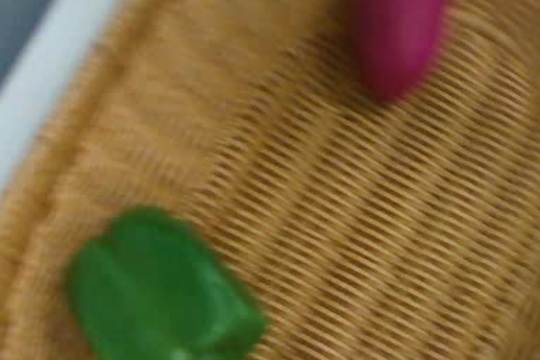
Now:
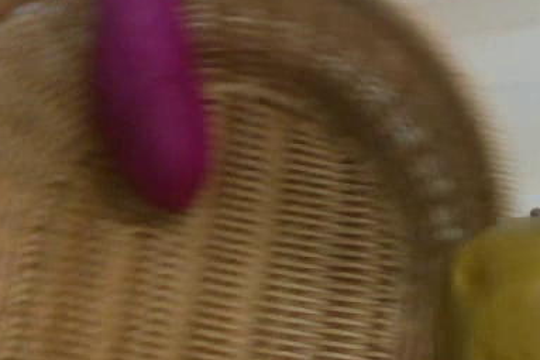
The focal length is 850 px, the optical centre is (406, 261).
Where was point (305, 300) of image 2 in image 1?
[469, 207]
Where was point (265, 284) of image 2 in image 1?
[439, 185]
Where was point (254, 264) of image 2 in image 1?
[434, 166]
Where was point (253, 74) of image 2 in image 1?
[477, 5]
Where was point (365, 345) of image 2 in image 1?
[512, 258]
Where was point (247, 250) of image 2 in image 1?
[431, 153]
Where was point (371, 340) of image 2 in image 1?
[518, 256]
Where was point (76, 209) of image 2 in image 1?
[295, 79]
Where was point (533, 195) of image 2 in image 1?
out of view
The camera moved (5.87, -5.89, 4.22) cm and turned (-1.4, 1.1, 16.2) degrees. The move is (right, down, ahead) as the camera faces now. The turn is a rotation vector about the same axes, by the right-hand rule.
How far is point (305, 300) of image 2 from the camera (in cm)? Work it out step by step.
Same point in image 1: (469, 207)
Lens distortion: small
With the camera's turn undone = (469, 207) rotated by (1.4, -1.1, -16.2) degrees = (432, 173)
Shift in x = 432 − 305 = 127 px
Pixels from centre = 432 − 406 = 26 px
Depth = (focal length × move right − pixels from centre × move ahead) ÷ shift = (850 × 5.87 − 26 × 4.22) ÷ 127 = (4989.5 − 109.72) ÷ 127 = 4879.78 ÷ 127 = 38.4 cm
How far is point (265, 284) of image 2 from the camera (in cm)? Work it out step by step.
Same point in image 1: (439, 185)
Lens distortion: small
With the camera's turn undone = (439, 185) rotated by (1.4, -1.1, -16.2) degrees = (397, 160)
Shift in x = 397 − 265 = 132 px
Pixels from centre = 397 − 406 = -9 px
Depth = (focal length × move right − pixels from centre × move ahead) ÷ shift = (850 × 5.87 − (-9) × 4.22) ÷ 132 = (4989.5 − (-37.98)) ÷ 132 = 5027.48 ÷ 132 = 38.1 cm
